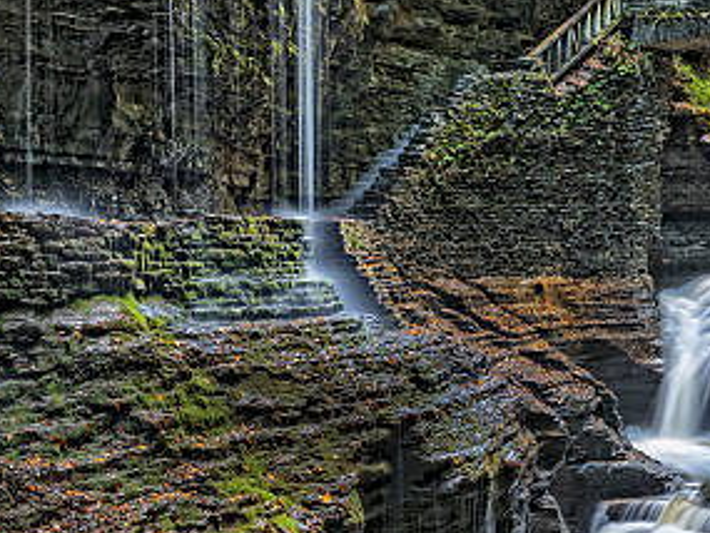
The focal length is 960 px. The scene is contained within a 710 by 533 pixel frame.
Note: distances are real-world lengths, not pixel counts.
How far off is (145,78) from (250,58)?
1.81m

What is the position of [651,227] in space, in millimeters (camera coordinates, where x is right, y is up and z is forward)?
(6091, 790, 19168)

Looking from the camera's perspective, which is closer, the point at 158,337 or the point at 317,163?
the point at 158,337

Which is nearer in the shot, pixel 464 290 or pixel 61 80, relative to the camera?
pixel 61 80

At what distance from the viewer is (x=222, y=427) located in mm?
8141

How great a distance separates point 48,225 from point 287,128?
6.27m

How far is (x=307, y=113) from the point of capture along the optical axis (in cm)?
1484

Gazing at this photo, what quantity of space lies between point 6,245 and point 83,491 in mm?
2195

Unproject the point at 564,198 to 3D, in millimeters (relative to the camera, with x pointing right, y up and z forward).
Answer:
(4058, 1329, 18267)

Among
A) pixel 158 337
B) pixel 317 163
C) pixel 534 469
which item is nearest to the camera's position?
pixel 158 337

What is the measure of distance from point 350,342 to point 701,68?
16.2 meters

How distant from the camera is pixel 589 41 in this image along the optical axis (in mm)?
18974

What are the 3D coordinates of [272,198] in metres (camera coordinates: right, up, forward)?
(-1.17, 1.01, 14.40)

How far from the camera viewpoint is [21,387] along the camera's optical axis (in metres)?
7.67

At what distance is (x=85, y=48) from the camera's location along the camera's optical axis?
1145 centimetres

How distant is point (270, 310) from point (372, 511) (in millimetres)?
2450

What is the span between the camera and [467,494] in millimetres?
8626

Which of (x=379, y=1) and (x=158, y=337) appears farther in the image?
(x=379, y=1)

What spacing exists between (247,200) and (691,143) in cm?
1156

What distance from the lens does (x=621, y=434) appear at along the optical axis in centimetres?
1495

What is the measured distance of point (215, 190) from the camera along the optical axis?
13.1m

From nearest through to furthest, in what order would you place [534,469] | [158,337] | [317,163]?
1. [158,337]
2. [534,469]
3. [317,163]

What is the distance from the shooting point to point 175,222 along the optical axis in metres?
9.97
